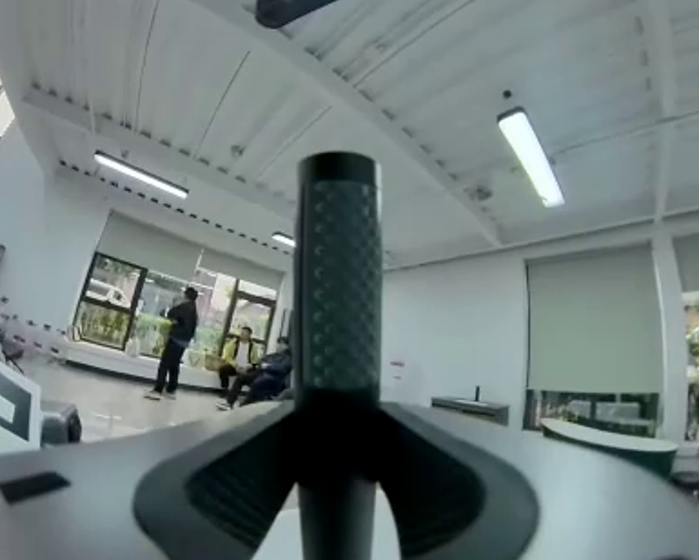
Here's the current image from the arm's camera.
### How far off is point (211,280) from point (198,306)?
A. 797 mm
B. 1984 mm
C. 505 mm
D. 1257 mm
C

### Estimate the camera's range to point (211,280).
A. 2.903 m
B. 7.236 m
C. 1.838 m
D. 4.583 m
D

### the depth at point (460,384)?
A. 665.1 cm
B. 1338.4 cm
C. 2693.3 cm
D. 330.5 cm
D

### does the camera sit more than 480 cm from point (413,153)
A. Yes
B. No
B

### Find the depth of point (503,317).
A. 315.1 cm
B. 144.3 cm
A

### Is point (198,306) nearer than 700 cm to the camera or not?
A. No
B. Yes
B

